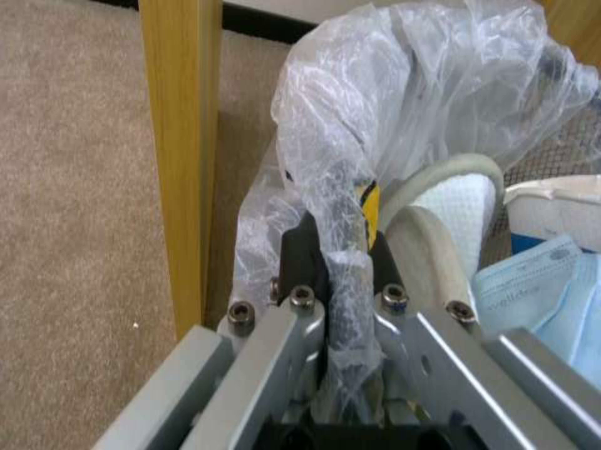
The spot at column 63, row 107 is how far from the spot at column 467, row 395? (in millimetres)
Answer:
They're about 594 millimetres apart.
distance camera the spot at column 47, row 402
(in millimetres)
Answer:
294 millimetres, roughly.
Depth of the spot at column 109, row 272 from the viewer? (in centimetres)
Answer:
Maybe 36.9 centimetres.
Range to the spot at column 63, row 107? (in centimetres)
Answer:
That's 46.9 centimetres.
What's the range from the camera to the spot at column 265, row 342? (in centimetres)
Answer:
The depth is 7.9 centimetres.
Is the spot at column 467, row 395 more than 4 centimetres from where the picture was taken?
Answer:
Yep.
